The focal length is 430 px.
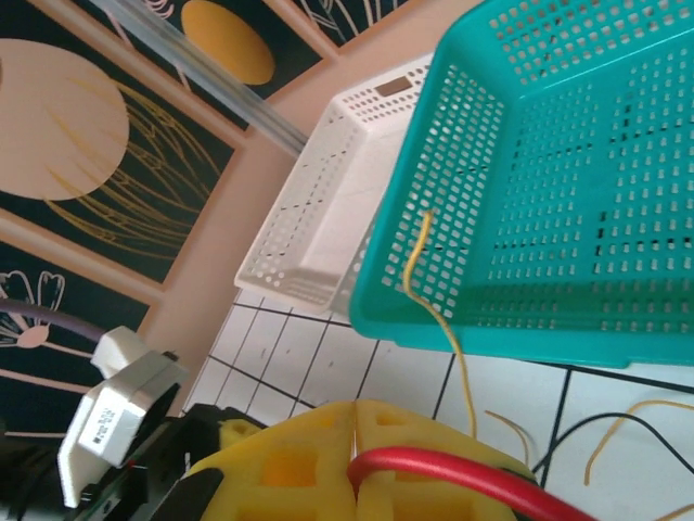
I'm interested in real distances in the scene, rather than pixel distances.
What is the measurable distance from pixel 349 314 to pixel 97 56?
701 millimetres

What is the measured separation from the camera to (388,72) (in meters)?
0.562

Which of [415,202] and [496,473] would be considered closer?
[496,473]

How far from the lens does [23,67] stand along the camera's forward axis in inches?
26.20

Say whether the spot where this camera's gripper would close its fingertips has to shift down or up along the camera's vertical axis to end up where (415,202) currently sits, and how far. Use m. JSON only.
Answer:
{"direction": "up", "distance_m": 0.090}

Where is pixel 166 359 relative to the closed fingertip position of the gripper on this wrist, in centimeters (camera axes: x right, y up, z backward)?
(-9.8, -1.6, -13.3)

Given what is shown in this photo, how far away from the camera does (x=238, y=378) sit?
0.638m

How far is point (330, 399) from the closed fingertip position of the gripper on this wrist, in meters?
0.392

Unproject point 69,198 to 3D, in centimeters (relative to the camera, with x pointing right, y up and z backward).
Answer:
(-45.6, 11.0, -69.9)

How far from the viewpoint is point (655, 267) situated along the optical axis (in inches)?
11.28

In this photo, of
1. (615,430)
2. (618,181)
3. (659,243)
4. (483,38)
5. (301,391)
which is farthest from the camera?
(301,391)

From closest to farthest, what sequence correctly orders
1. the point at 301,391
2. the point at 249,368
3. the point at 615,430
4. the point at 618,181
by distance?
the point at 615,430 < the point at 618,181 < the point at 301,391 < the point at 249,368

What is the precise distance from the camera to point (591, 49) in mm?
395

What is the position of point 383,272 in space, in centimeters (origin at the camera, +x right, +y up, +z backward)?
(3.0, -0.6, -35.2)

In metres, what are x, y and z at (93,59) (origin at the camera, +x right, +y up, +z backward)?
(-0.431, 0.350, -0.722)

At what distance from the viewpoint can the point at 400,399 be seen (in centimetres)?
39.6

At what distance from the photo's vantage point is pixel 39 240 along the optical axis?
674 mm

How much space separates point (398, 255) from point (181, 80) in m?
0.670

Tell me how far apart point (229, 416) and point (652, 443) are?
26.0 centimetres

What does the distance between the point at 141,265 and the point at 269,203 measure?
0.284m

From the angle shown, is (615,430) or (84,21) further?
(84,21)

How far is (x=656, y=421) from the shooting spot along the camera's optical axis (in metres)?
0.249

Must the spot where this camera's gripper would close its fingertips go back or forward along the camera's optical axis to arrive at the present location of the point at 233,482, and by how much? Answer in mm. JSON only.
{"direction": "back", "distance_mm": 32}

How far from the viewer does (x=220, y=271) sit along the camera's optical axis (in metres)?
0.845

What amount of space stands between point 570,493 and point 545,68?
38.3cm

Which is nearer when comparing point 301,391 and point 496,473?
point 496,473

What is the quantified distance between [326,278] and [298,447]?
1.686 ft
